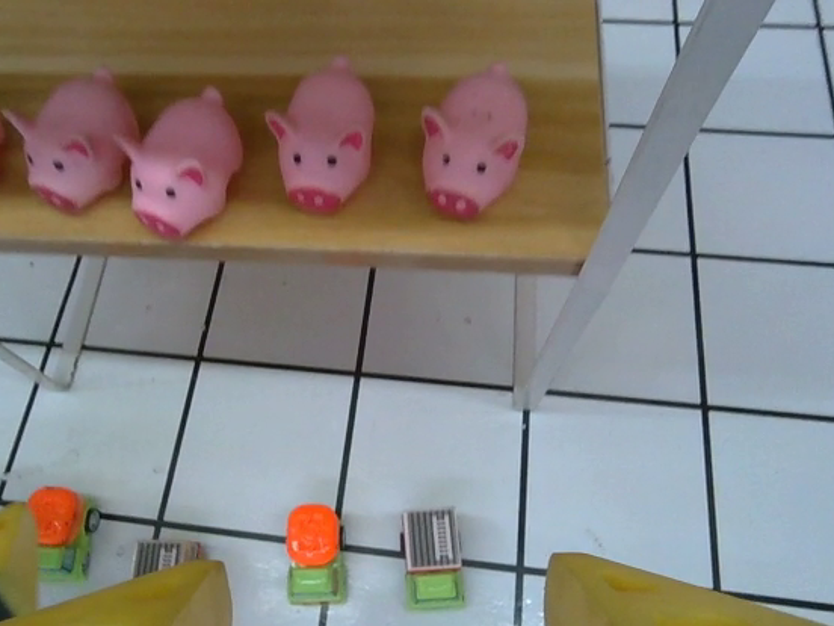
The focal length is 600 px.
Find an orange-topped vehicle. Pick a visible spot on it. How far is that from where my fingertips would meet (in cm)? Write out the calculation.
Where the fingertips would meet: pixel (386, 589), depth ≈ 9.3 cm
Orange-topped vehicle: pixel (65, 514), depth ≈ 30.7 cm
Ahead = object depth - fingertip depth = 30.7 - 9.3 = 21.4 cm
Right of the fingertips ≈ -16.1 cm
Down from the fingertips ≈ 4.1 cm
Distance = √(ahead² + right² + down²) = √(21.4² + (-16.1)² + 4.1²) = 27.1 cm
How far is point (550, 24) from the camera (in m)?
0.23
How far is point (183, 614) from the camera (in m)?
0.07
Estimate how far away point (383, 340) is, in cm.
36.6
